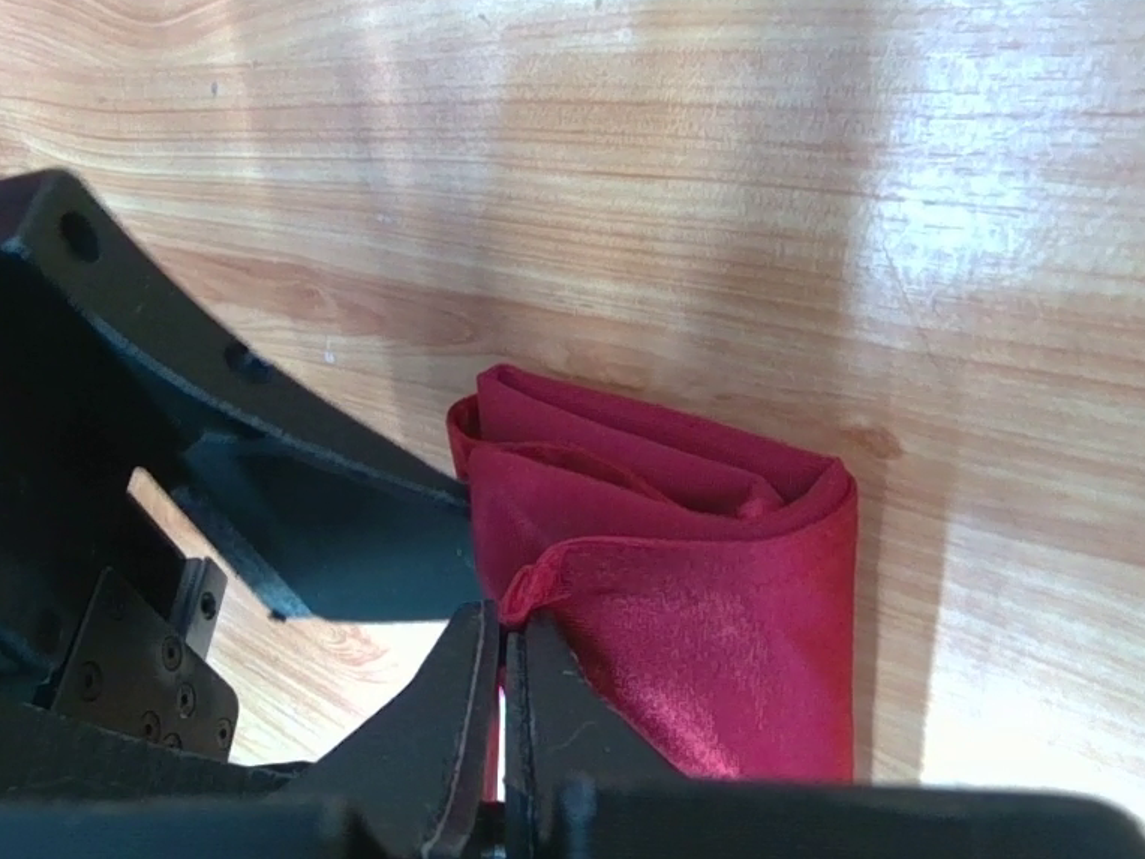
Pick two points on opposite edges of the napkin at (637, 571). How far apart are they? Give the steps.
True size ≈ 6.0 cm
Opposite edges: (477, 569), (854, 576)
Size in pixels = √((854 - 477)² + (576 - 569)²) = 377 px
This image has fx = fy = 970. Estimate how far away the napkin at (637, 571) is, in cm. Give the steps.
Distance = focal length · true size / size in pixels = 970 · 6.0 / 377 = 15.4 cm
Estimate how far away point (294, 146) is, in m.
0.208
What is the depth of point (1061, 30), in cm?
10.9
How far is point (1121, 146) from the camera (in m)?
0.110
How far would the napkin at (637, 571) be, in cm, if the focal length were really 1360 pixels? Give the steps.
Distance = focal length · true size / size in pixels = 1360 · 6.0 / 377 = 21.6 cm
